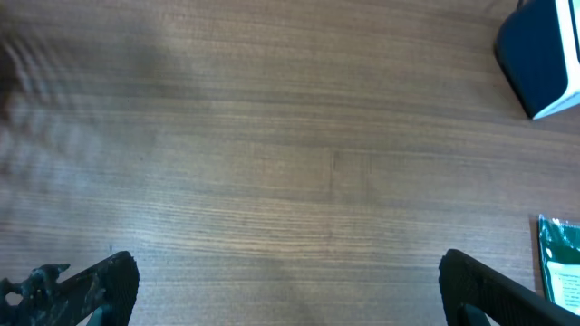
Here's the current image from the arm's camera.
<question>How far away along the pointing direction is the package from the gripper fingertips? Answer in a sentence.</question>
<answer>The along-axis distance from the fingertips to the package works out to 16.5 centimetres.</answer>
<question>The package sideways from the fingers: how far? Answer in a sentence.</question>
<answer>I need to move sideways to line up with the package, and the move is 27.2 centimetres to the right.</answer>
